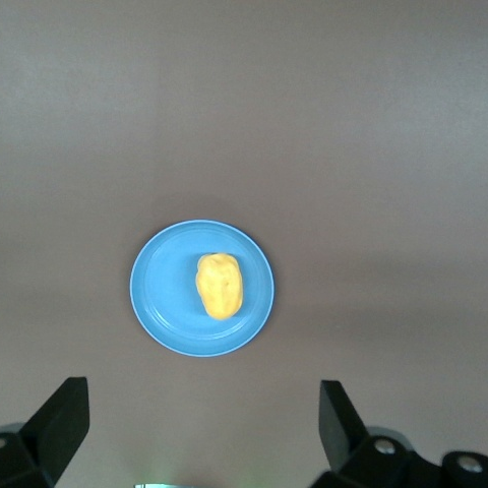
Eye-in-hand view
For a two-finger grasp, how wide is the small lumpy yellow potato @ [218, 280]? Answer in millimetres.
Something like 59 mm.
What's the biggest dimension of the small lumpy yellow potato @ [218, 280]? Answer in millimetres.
I'd say 88 mm.
